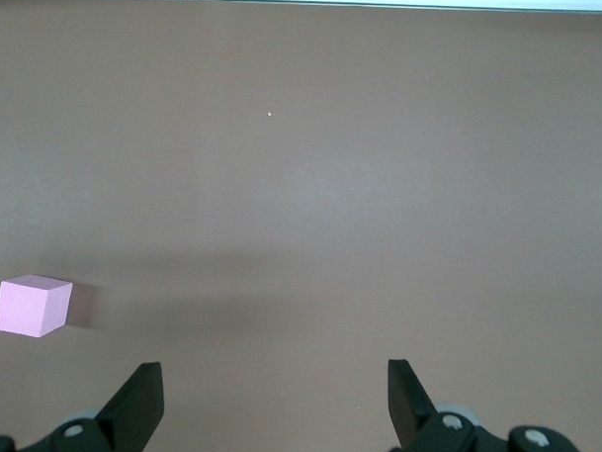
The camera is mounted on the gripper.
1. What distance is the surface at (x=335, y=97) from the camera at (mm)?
approximately 558 mm
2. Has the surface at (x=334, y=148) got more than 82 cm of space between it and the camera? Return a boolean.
false
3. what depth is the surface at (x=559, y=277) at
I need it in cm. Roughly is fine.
approximately 58 cm
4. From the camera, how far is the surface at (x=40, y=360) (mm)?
approximately 545 mm
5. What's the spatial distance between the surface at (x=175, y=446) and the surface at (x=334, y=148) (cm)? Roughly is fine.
approximately 49 cm
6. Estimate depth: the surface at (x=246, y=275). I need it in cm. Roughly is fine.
approximately 56 cm
